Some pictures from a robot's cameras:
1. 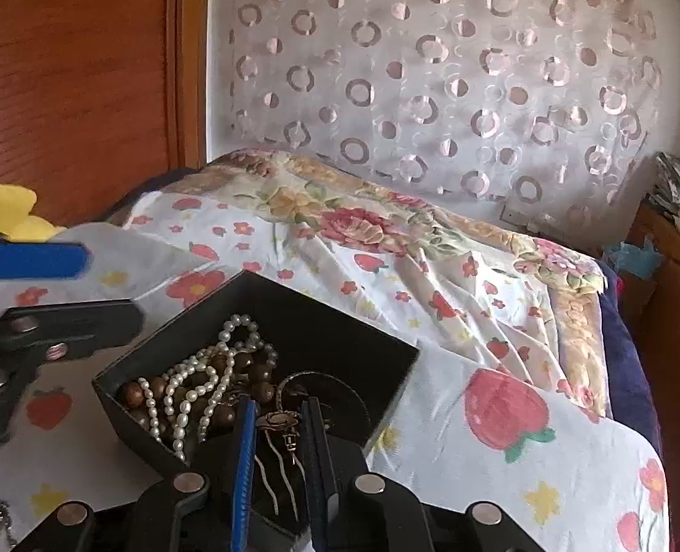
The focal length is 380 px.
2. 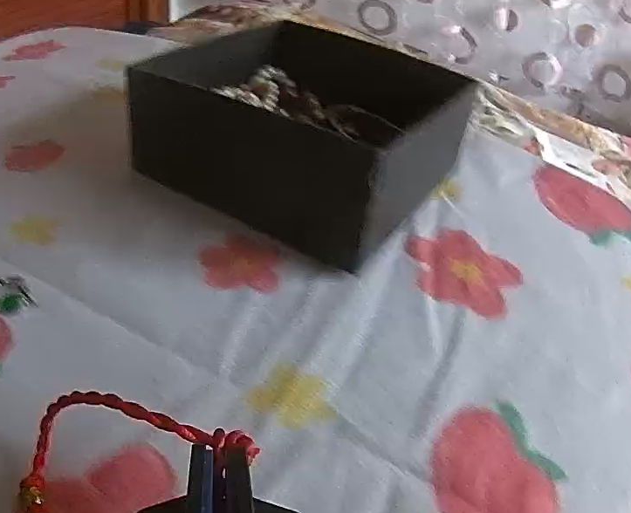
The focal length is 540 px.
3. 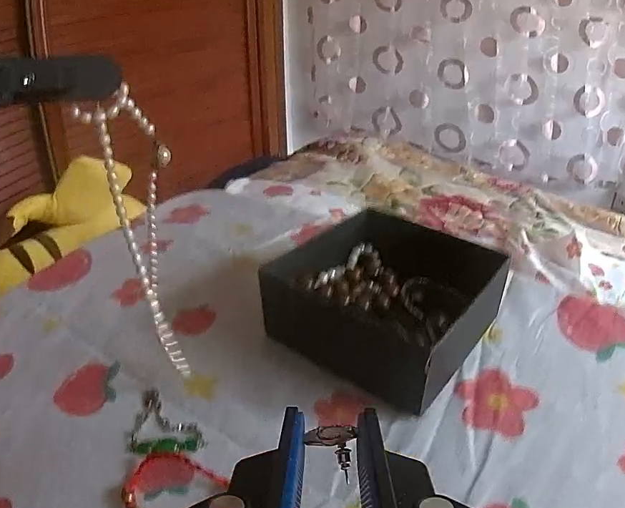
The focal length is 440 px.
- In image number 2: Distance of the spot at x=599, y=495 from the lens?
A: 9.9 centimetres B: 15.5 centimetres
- B
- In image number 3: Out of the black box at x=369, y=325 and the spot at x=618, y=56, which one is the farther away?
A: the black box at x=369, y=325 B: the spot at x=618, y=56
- B
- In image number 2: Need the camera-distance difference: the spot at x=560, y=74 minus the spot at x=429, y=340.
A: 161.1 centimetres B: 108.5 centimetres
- A
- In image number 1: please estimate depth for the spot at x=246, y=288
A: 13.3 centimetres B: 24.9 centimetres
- B
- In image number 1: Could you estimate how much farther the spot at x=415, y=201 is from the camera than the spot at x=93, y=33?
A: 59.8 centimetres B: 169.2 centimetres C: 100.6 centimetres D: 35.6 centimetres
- A
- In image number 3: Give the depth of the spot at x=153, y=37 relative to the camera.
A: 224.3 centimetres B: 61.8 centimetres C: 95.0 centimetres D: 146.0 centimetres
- C
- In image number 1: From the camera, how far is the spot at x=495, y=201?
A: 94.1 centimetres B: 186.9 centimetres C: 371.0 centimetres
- B
